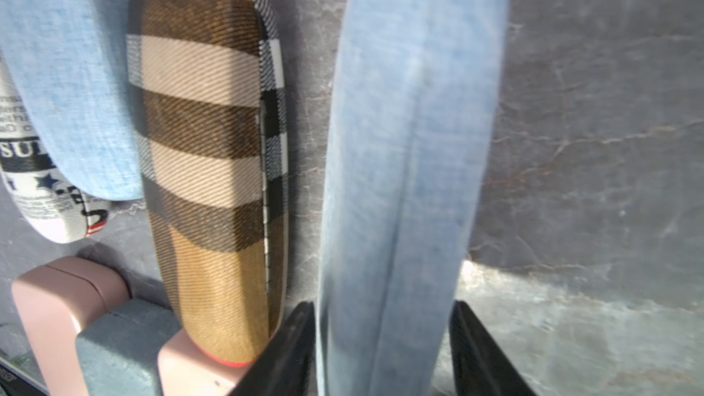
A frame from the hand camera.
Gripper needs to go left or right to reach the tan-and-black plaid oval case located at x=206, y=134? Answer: left
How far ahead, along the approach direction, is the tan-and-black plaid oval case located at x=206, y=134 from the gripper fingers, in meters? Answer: 0.020 meters
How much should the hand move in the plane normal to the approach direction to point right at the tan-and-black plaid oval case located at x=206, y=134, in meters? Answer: left 0.055 meters, up 0.055 meters
